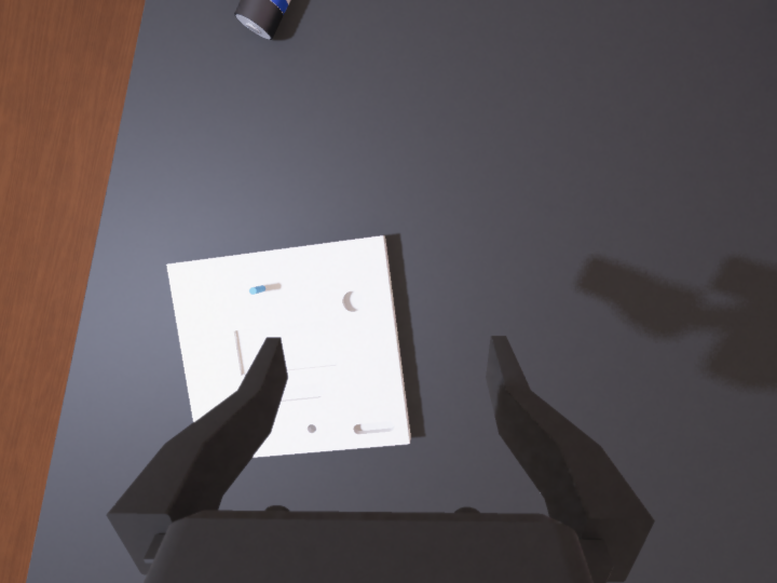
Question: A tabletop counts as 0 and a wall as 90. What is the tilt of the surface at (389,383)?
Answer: about 0 degrees

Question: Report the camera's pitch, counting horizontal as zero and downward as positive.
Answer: about 83 degrees

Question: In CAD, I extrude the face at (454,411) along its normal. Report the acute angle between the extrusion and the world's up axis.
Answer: about 0 degrees

